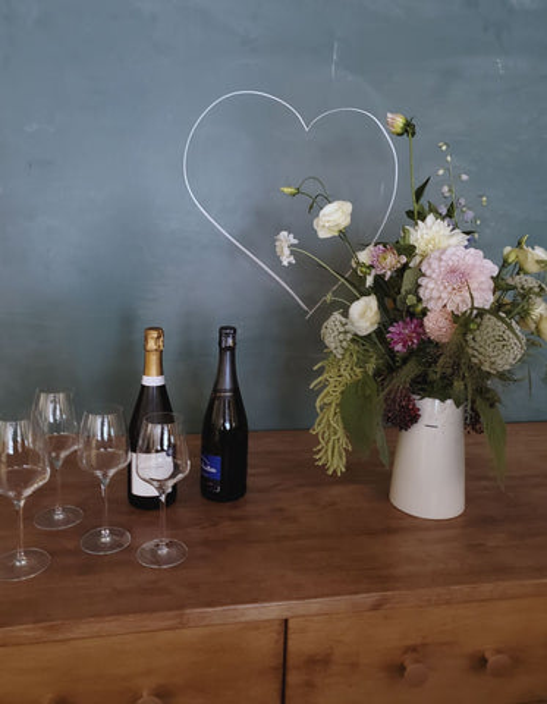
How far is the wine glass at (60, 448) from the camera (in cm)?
100.0
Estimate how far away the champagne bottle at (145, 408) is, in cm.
105.5
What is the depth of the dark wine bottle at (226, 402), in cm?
109.2
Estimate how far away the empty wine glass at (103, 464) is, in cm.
89.6
